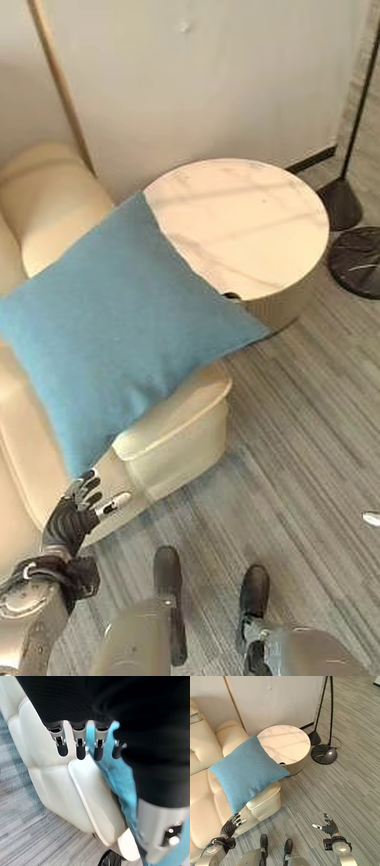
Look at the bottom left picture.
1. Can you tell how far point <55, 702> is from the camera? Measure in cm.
7.0cm.
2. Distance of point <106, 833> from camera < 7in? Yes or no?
No.
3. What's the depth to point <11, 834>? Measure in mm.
586mm.
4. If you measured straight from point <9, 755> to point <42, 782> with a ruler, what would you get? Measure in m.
0.245m.
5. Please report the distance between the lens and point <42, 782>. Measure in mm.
472mm.
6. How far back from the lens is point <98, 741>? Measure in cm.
14.7cm.
